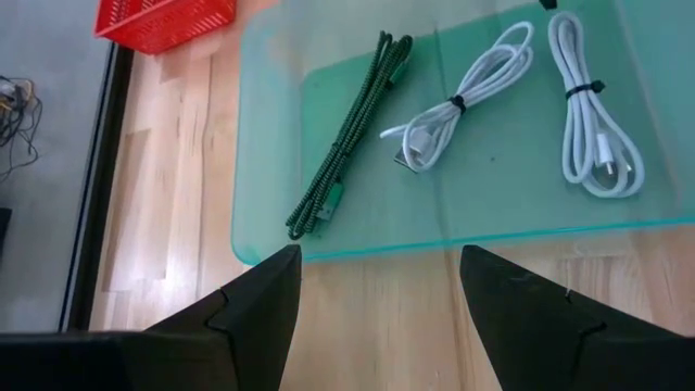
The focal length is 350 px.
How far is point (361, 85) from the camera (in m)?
0.28
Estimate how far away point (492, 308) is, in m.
0.09
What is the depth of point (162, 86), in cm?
38.9
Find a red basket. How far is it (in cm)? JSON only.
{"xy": [150, 25], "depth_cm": 35.6}
